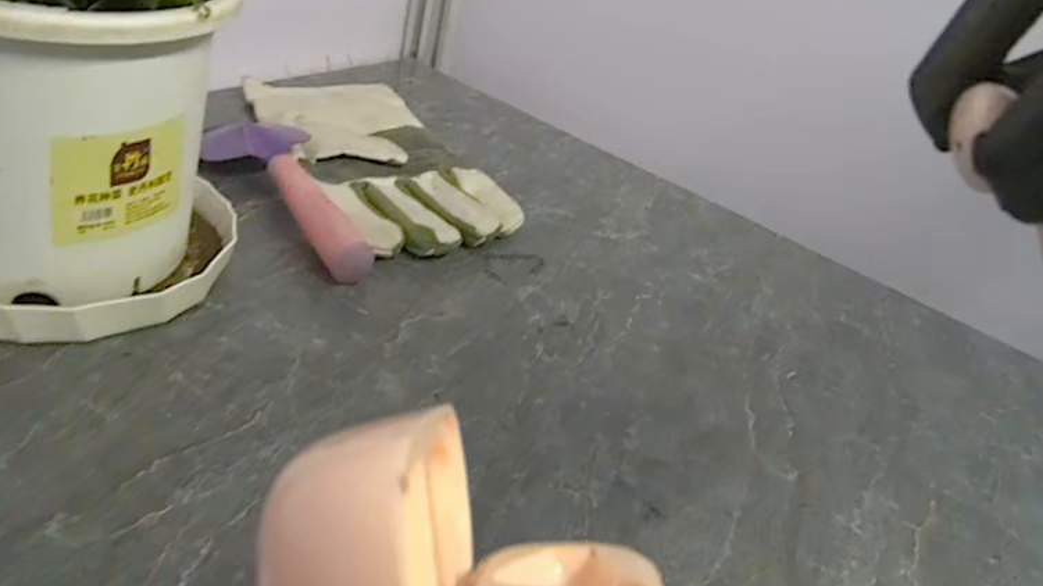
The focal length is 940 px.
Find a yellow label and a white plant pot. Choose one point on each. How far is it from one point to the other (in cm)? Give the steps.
Yellow label: at (110, 171), depth ≈ 41.4 cm
White plant pot: at (36, 107), depth ≈ 38.4 cm
Gap in the image plane ≈ 2.8 cm
Depth gap = 41.4 - 38.4 = 3.0 cm
Straight-line distance = √(gap in the image plane² + depth gap²) = √(2.8² + 3.0²) = 4.1 cm
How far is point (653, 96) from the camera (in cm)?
83.1
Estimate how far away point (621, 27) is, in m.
0.837
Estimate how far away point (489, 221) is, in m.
0.595
